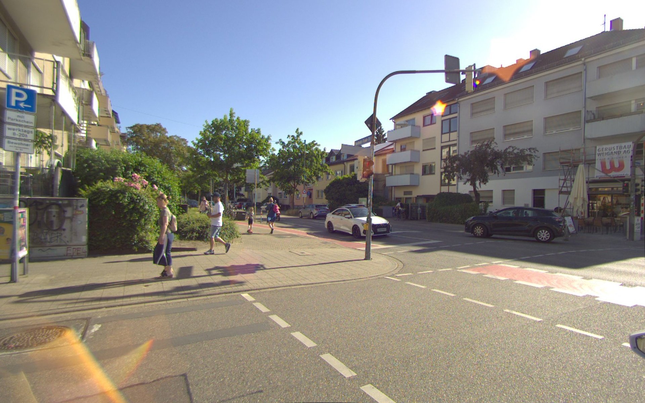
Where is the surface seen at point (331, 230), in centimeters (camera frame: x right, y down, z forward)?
(37, 142, 1811)

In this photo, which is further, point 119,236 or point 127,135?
point 127,135

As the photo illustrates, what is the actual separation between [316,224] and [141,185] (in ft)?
40.7

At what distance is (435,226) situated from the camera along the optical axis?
73.2ft

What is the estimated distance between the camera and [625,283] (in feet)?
20.9

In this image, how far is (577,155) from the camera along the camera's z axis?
82.0 ft

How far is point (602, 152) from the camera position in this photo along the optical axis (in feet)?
70.9

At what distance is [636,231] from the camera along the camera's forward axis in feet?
61.2

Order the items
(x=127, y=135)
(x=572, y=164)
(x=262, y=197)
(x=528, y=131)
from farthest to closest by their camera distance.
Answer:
(x=262, y=197), (x=127, y=135), (x=528, y=131), (x=572, y=164)

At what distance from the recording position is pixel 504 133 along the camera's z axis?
30154mm

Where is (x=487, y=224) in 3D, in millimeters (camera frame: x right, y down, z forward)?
(7738, 918, 15750)

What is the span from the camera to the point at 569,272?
7492 millimetres

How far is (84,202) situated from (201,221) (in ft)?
11.8

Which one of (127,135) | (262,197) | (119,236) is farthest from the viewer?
(262,197)

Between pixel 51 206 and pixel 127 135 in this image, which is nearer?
pixel 51 206

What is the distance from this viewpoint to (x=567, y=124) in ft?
84.3

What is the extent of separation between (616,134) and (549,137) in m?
4.33

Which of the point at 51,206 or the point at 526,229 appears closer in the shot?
the point at 51,206

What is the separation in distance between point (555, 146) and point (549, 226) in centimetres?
1572

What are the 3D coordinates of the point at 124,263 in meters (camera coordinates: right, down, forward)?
(-4.47, 1.27, 7.37)

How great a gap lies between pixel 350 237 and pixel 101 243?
9871mm

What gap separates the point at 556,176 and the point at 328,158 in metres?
38.6

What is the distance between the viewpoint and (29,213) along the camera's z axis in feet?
25.0
